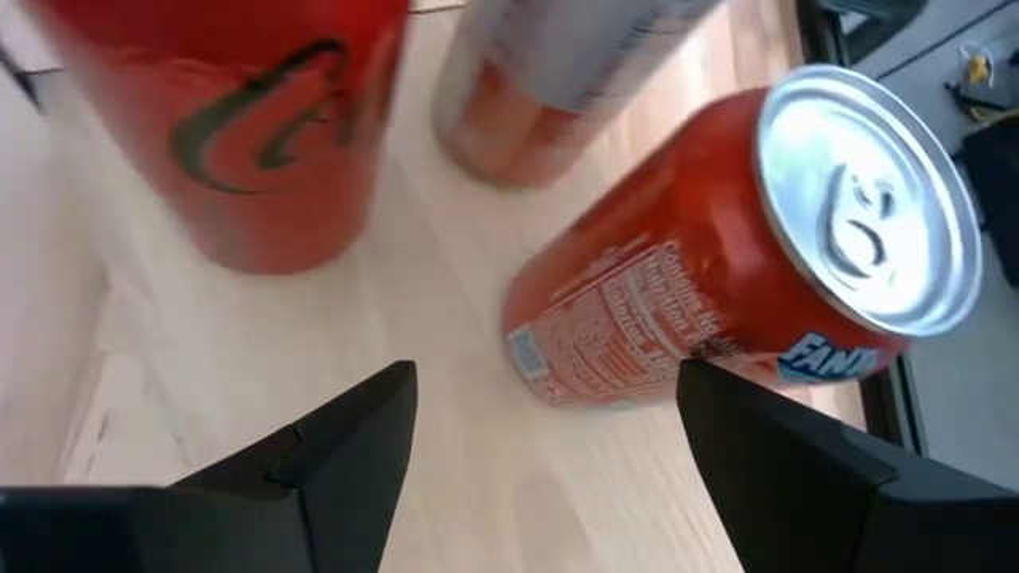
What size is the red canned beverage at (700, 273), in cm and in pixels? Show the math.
Physical size ~ 12.8 cm
Edges: (510, 348), (956, 173)
Apparent size = sqrt((956 - 510)**2 + (348 - 173)**2) = 479 px
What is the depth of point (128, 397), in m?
0.186
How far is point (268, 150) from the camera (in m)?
0.097
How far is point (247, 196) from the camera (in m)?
0.112
